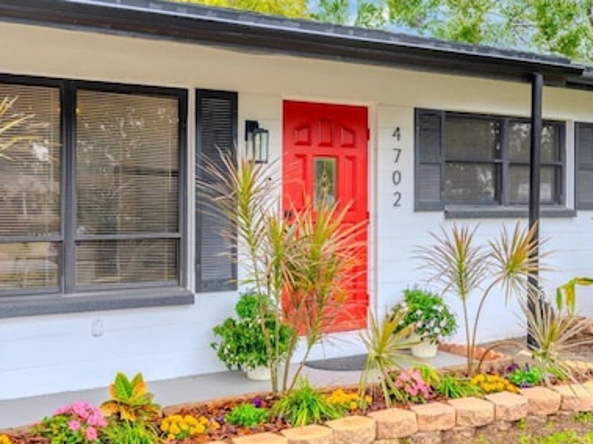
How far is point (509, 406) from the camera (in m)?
4.055
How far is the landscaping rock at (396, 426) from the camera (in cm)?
372.7
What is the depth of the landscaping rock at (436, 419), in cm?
383.6
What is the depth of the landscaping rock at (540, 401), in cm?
418.0
